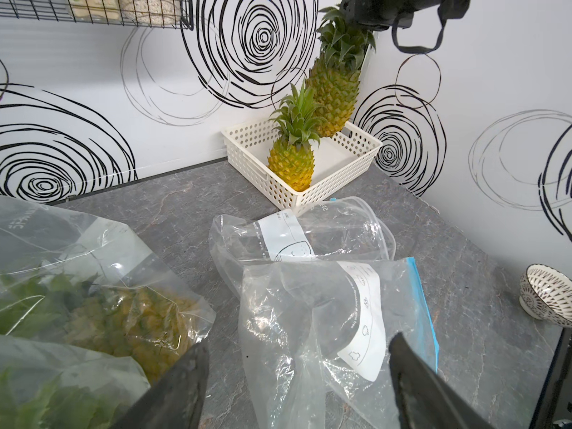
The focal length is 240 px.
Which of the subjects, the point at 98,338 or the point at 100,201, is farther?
the point at 100,201

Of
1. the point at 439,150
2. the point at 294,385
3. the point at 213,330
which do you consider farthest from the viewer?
the point at 439,150

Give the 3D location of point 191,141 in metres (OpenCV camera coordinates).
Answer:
(-0.224, -0.161, 0.581)

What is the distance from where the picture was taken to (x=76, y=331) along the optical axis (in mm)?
232

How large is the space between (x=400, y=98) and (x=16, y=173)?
0.84m

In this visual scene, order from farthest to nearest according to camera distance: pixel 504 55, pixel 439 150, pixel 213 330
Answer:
pixel 439 150, pixel 504 55, pixel 213 330

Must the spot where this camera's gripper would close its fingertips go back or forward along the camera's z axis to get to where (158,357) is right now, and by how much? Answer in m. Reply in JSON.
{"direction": "forward", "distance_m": 0.153}

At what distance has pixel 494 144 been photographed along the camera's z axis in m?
0.51

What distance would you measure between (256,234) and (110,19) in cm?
29.3

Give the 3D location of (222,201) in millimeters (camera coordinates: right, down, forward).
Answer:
(-136, -26, 522)

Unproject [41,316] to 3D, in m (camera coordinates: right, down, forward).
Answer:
(-0.220, 0.086, 0.226)

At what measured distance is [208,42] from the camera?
0.47 m

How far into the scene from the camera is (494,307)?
0.45m

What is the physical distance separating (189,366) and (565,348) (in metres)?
0.66

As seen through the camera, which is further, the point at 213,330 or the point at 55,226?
the point at 213,330

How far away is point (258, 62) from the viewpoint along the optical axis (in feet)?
1.83

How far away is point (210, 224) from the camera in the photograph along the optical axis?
1.572 feet

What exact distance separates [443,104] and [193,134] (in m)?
0.61

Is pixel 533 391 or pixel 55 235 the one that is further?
pixel 533 391

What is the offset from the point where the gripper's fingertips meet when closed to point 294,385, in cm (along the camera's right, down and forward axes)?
(0.4, 10.5, 13.7)

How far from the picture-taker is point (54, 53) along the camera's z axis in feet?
1.22

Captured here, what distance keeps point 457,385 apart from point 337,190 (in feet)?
1.34

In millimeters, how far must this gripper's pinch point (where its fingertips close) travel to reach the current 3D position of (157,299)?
229

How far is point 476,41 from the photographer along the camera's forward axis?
0.49 m

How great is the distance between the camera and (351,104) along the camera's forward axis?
48.7 cm

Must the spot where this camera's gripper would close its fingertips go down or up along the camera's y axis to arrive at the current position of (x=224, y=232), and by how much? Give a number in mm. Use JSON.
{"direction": "up", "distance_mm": 24}

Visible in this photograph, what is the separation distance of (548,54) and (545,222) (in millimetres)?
304
